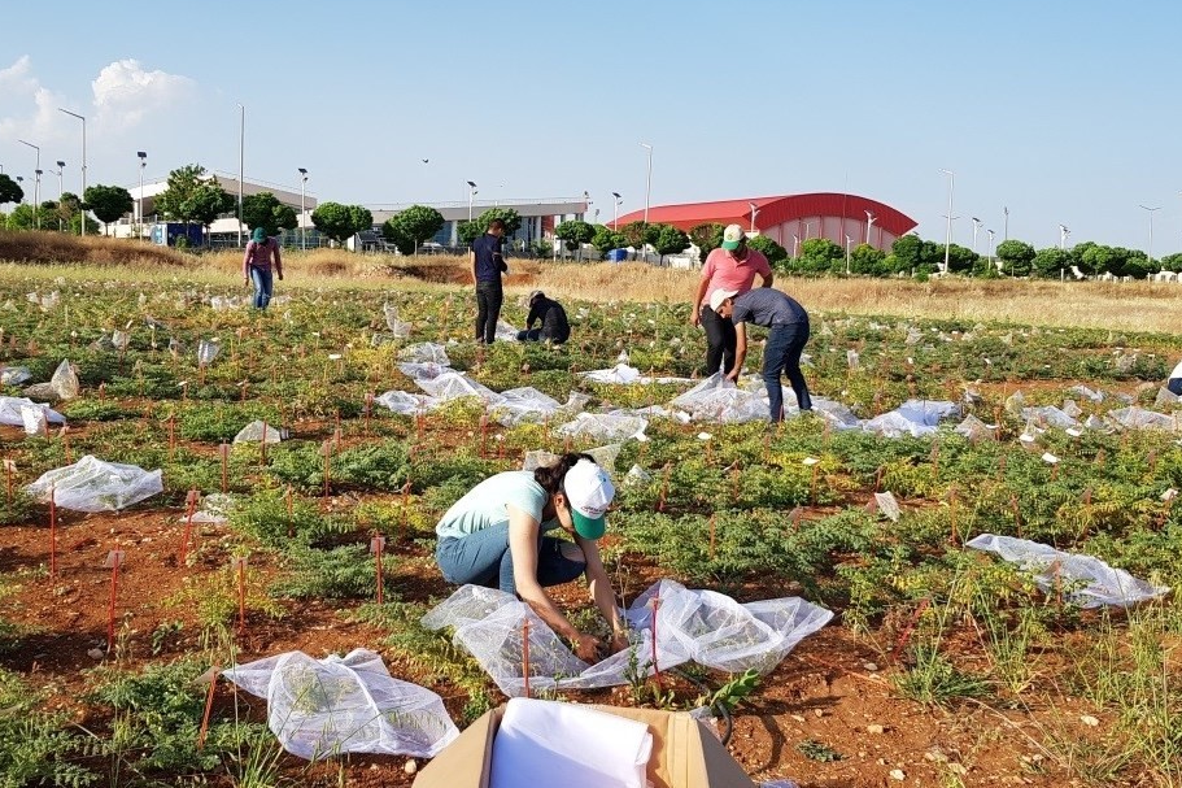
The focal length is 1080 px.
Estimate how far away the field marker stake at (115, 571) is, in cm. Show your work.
Endpoints: (118, 549), (107, 654)
Real size ≈ 33.9 cm
Apparent size = √((118 - 107)² + (654 - 549)²) = 106 px
Depth = focal length × real size / apparent size = 1080 × 33.9 / 106 = 345.4 cm
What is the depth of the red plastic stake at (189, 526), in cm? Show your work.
Endpoints: (194, 489), (182, 565)
Real size ≈ 31.7 cm
Apparent size = √((194 - 182)² + (565 - 489)²) = 77 px
Depth = focal length × real size / apparent size = 1080 × 31.7 / 77 = 444.6 cm
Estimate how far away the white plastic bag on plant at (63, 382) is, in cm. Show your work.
Endpoints: (66, 358), (66, 400)
Real size ≈ 29.7 cm
Apparent size = 400 - 358 = 42 px
Depth = focal length × real size / apparent size = 1080 × 29.7 / 42 = 763.7 cm
